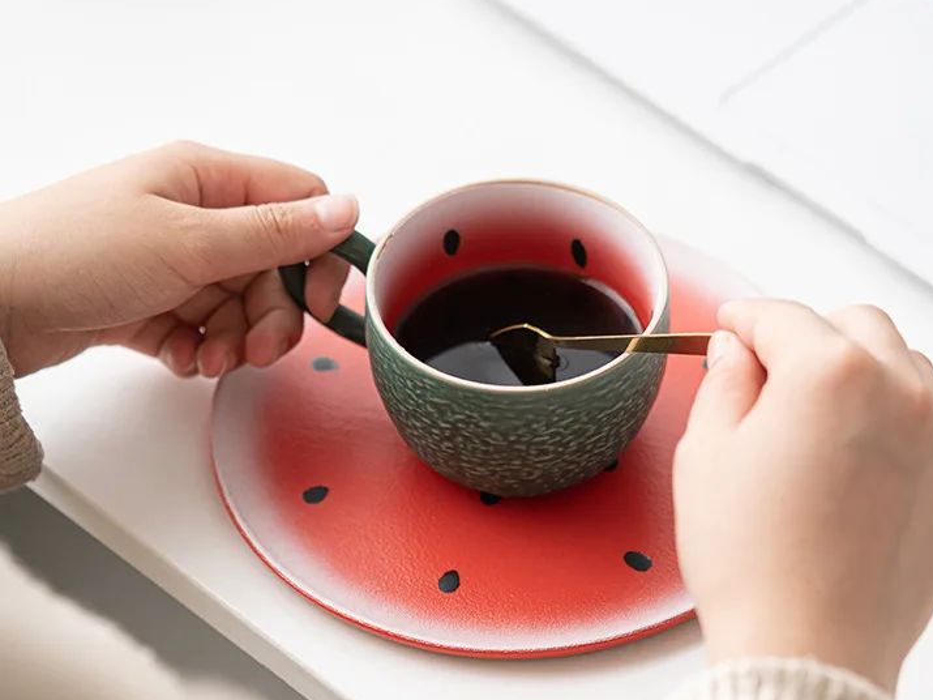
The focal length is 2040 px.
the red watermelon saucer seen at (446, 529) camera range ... 599mm
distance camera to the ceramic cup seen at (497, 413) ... 555mm
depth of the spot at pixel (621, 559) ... 591mm
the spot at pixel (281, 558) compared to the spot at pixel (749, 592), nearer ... The spot at pixel (749, 592)
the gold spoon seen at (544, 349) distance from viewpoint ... 602mm
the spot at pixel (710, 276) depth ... 663mm
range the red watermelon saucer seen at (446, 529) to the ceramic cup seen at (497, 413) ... 57mm
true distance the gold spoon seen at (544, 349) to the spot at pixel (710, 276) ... 87mm
